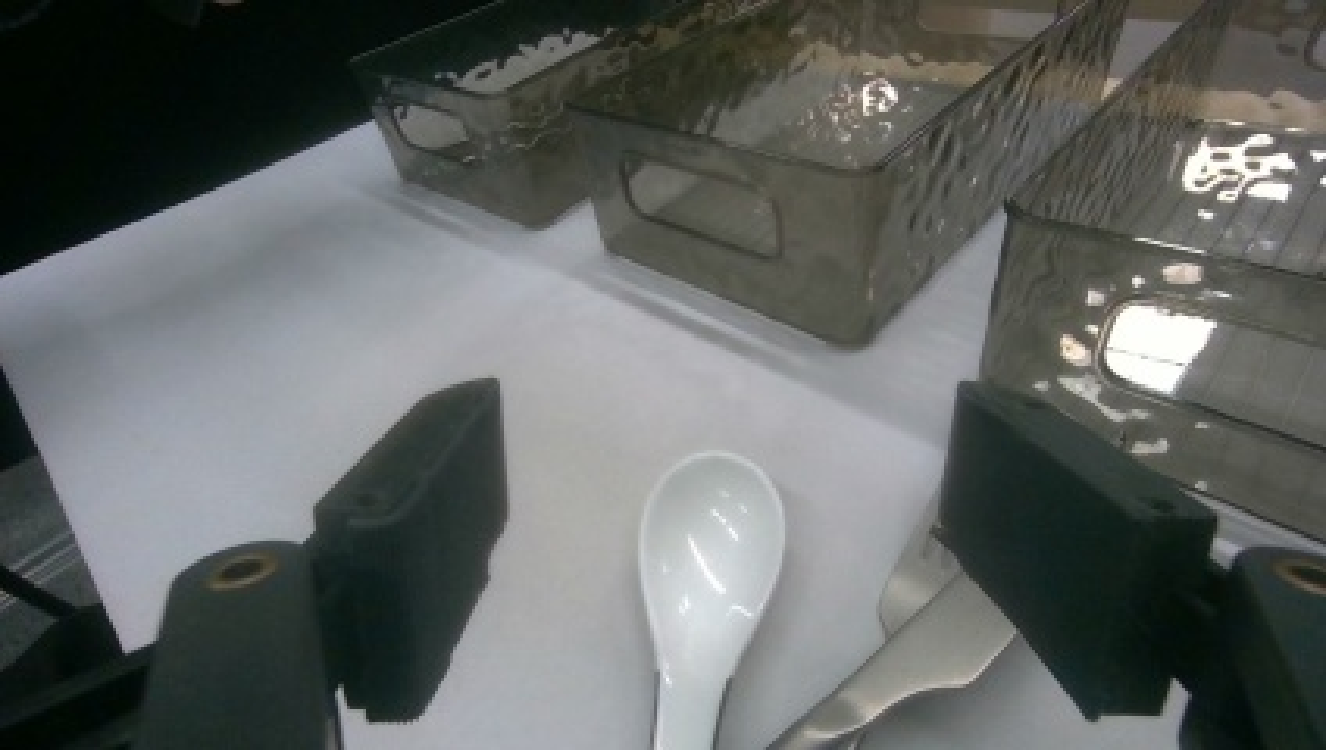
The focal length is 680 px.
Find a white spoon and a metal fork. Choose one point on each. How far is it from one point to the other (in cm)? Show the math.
White spoon: pixel (711, 529), depth ≈ 21.4 cm
Metal fork: pixel (952, 632), depth ≈ 16.7 cm
Difference in the image plane ≈ 5.8 cm
Depth difference = 21.4 - 16.7 = 4.7 cm
Total distance = √(difference in the image plane² + depth difference²) = √(5.8² + 4.7²) = 7.5 cm
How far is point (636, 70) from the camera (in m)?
0.323
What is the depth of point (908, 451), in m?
0.228
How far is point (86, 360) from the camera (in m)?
0.346
